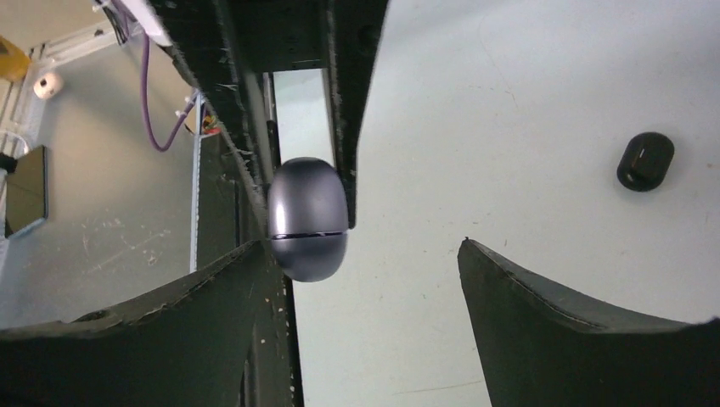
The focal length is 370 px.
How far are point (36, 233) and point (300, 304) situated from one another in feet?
1.540

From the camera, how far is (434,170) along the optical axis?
43.5cm

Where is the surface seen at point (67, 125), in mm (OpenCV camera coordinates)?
(-531, -144, 649)

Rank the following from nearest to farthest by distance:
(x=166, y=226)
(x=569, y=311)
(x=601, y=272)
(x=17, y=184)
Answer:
(x=569, y=311) < (x=601, y=272) < (x=166, y=226) < (x=17, y=184)

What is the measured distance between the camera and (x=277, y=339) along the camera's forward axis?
1.323 ft

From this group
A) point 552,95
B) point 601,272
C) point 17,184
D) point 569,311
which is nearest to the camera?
point 569,311

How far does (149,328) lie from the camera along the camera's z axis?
0.224 ft

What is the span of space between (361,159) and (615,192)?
28.2 cm

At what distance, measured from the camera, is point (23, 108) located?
700 mm

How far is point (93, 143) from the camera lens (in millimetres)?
611

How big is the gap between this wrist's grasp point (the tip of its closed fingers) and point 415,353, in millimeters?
258

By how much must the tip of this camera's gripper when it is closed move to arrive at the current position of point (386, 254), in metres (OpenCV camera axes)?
(0.027, 0.039, 0.262)

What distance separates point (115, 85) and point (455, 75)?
601 mm

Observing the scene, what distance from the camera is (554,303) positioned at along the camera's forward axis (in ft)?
0.272

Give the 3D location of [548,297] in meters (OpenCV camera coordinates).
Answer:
(0.044, 0.022, 0.086)

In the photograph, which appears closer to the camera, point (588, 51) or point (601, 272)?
point (601, 272)

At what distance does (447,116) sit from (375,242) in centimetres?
18.3

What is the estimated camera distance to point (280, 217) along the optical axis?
119 mm

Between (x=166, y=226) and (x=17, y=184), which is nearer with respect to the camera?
(x=166, y=226)

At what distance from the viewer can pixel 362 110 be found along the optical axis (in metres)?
0.129

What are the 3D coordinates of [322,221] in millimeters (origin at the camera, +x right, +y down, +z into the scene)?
(-13, 5, 118)

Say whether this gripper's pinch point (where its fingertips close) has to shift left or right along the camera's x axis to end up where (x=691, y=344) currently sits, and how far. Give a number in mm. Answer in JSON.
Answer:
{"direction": "right", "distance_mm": 41}

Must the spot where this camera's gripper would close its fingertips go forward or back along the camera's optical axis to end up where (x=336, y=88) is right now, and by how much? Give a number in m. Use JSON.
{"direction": "back", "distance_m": 0.026}

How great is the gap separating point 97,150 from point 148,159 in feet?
0.390

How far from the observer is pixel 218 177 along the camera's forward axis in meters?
0.508

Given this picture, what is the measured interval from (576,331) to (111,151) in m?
0.700

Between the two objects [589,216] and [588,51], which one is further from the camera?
[588,51]
